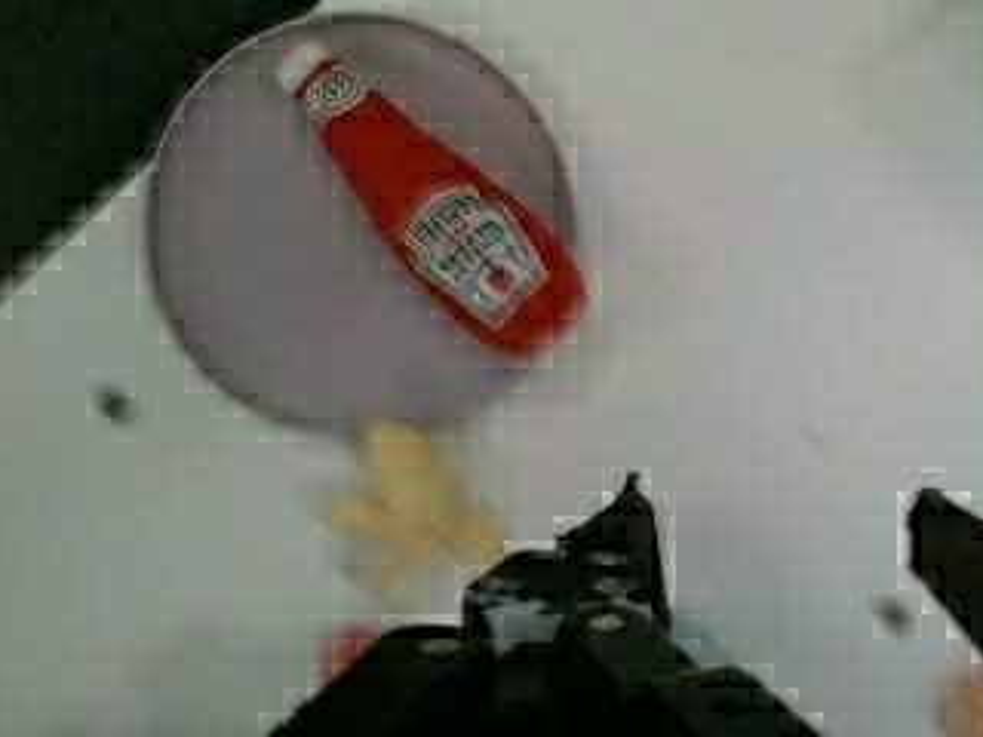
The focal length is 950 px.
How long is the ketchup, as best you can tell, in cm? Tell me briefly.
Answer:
22.4 cm end to end.
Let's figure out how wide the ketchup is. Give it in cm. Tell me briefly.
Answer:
About 5.9 cm across.
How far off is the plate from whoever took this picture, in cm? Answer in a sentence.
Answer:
I'd say 54.4 cm.
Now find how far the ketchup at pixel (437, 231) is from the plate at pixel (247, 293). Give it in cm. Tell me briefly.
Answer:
Around 12.2 cm, point to point.
